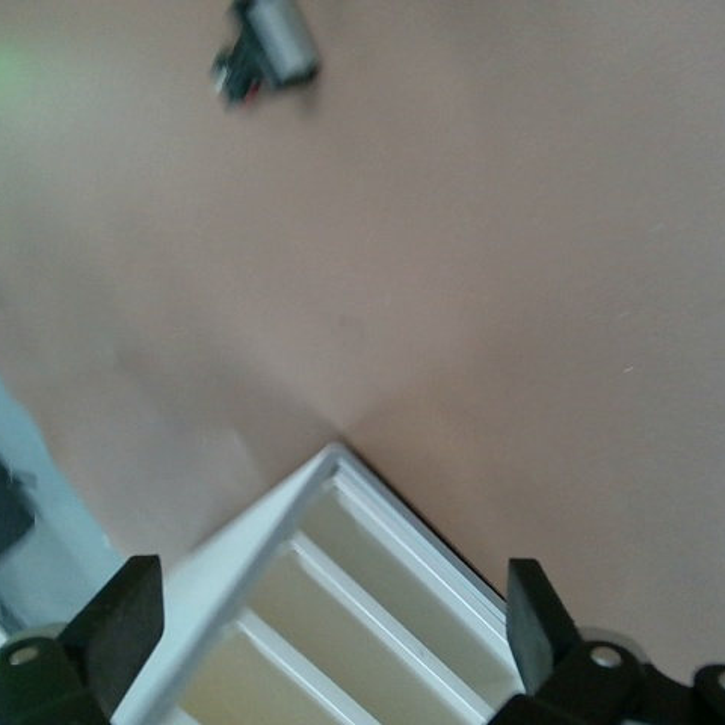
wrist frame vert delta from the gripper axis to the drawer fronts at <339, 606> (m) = down by 0.137
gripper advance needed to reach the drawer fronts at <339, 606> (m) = 0.257
